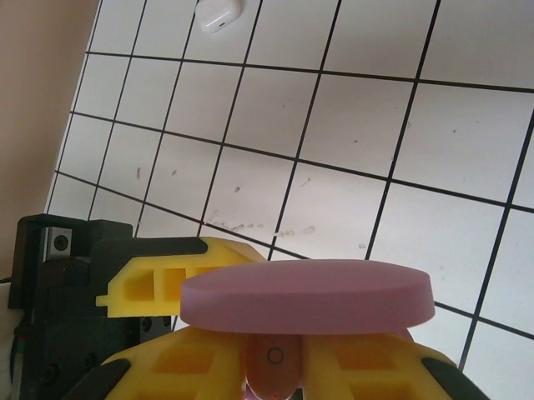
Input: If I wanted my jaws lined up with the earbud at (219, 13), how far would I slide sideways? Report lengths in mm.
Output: 63 mm left
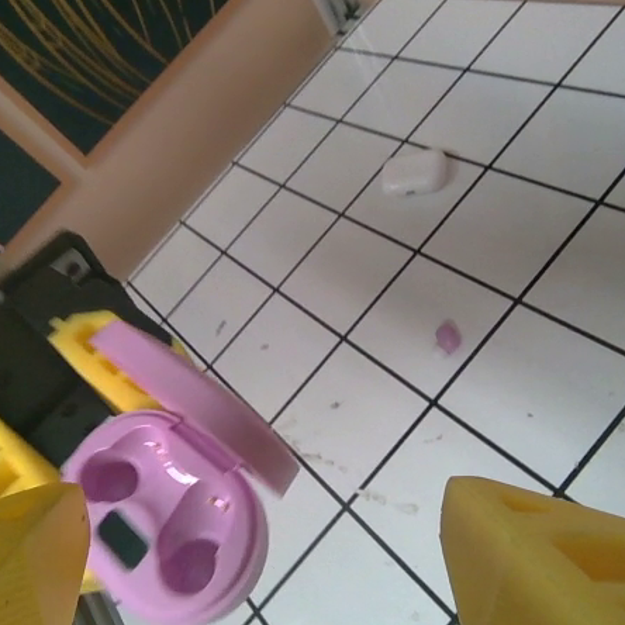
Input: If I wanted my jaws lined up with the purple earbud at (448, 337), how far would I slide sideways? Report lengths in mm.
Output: 149 mm right
